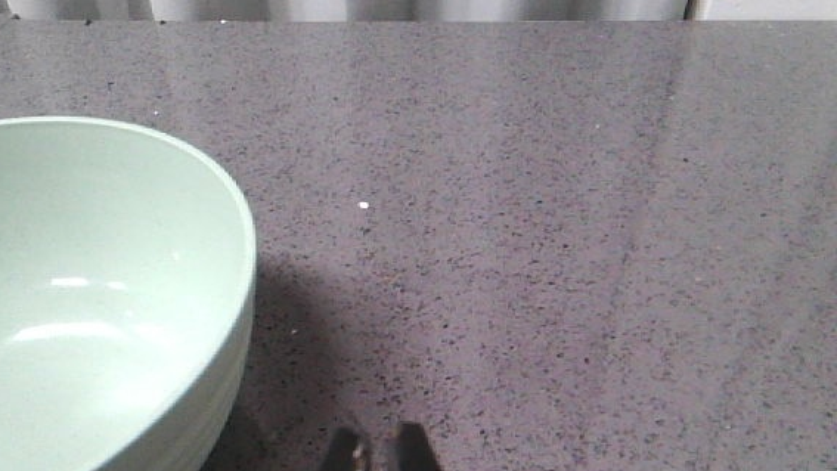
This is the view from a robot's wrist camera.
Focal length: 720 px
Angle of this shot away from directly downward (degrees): 51°
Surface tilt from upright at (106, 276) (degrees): 30°
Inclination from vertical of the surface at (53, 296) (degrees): 39°
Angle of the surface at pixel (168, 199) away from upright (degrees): 15°
